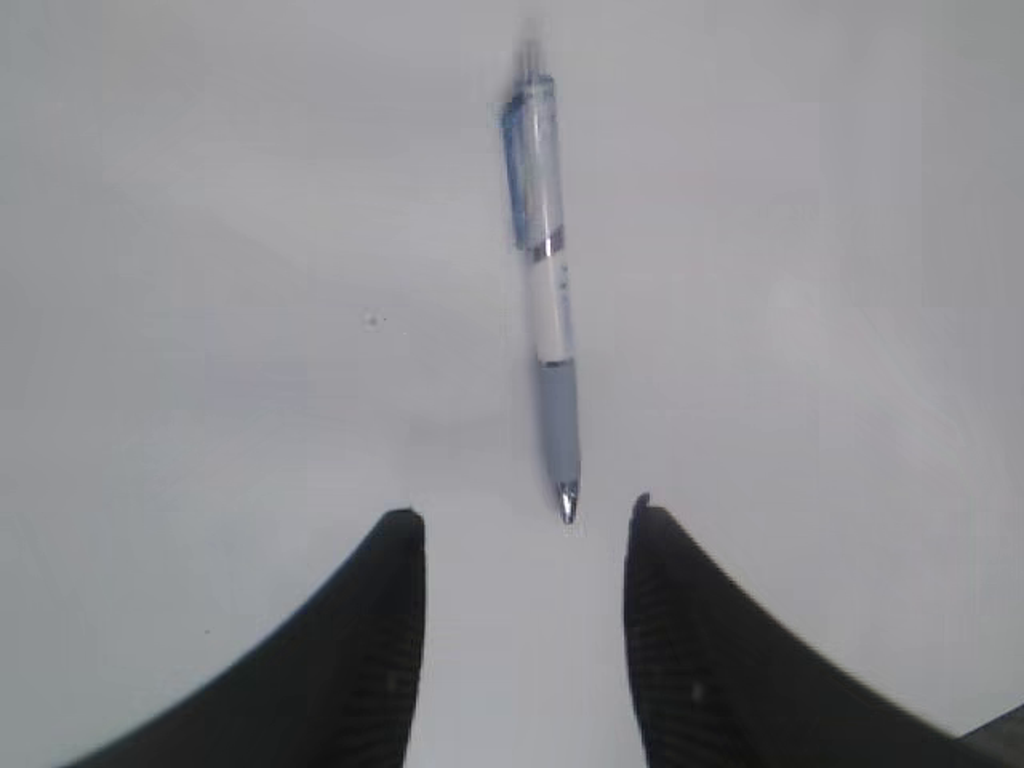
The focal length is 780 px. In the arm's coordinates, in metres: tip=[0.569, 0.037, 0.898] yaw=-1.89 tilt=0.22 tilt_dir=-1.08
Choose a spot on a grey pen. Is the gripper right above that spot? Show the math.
Grey pen: at (528, 119)
Going straight down, the gripper lands at: (459, 373)
Gap right in the picture ≈ 0.021 m
Gap up in the picture ≈ 0.076 m
Picture right, in the arm's axes = (cos(yaw), sin(yaw)) = (cos(-1.89), sin(-1.89)) = (-0.314, -0.949)
Picture up, in the arm's axes = (-sin(yaw), cos(yaw)) = (0.949, -0.314)
Move = gap right × picture right + gap up × picture up = 0.021 × (-0.314, -0.949) + 0.076 × (0.949, -0.314) = (0.066, -0.044) m
New position = tip + move = (0.569, 0.037) + (0.066, -0.044) = (0.635, -0.007) m
Length of the move = √(0.066² + (-0.044)²) = 0.079 m
Lined up (within 0.02 m)? 0.079 ≥ 0.02, so no
